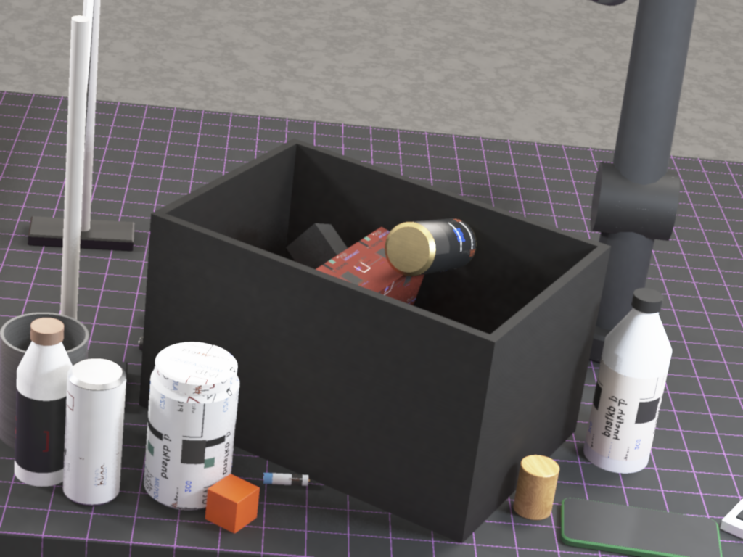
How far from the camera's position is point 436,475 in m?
1.70

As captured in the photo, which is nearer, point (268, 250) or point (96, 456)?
point (96, 456)

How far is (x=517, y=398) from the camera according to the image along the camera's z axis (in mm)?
1718

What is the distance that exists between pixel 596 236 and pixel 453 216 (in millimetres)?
513

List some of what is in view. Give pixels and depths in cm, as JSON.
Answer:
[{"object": "battery", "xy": [286, 479], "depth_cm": 176.2}, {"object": "bottle", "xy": [42, 406], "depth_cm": 167.8}]

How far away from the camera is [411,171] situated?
247.9 cm

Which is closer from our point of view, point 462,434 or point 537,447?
point 462,434

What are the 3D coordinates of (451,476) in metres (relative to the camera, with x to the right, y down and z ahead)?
(0.075, 0.186, 1.691)

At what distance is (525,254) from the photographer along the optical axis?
1.86 m

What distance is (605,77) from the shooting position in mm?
5176

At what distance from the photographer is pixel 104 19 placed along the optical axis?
513.6 centimetres

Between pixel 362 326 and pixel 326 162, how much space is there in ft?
1.05

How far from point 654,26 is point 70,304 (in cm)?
68.5

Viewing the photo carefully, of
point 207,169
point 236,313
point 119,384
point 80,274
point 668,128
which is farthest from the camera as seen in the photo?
point 207,169

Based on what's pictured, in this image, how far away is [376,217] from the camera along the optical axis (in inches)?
76.44

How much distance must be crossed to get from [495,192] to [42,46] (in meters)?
2.71

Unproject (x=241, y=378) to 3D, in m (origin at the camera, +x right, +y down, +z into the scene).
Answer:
(-0.128, 0.099, 1.782)

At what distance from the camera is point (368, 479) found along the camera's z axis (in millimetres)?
1745
